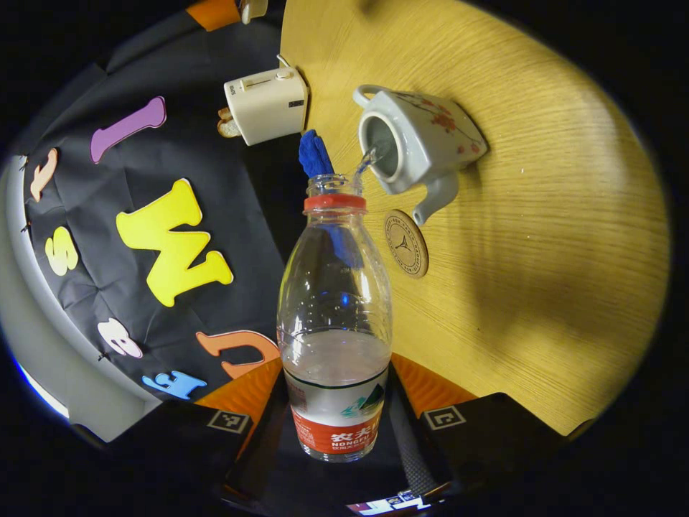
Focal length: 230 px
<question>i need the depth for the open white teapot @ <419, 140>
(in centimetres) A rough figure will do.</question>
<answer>approximately 9 centimetres</answer>
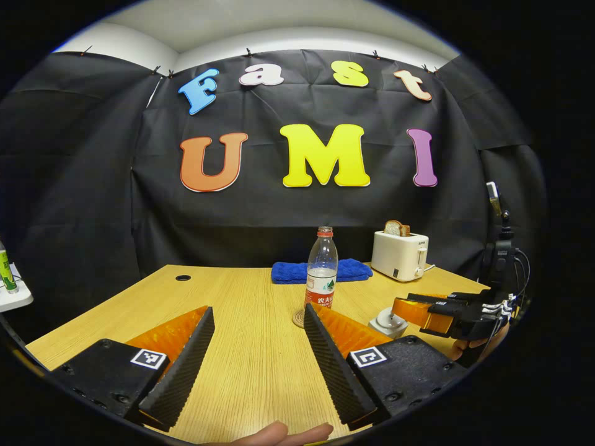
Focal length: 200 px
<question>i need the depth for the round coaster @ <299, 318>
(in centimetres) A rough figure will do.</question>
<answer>approximately 35 centimetres</answer>
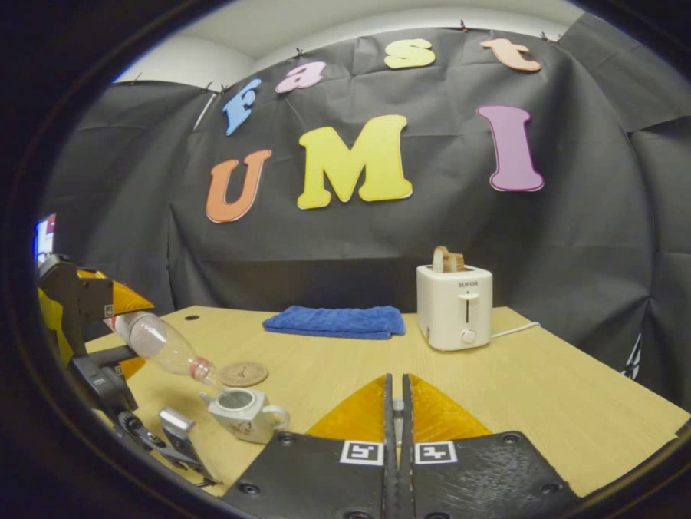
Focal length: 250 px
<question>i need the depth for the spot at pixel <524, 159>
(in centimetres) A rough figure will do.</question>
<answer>approximately 52 centimetres</answer>
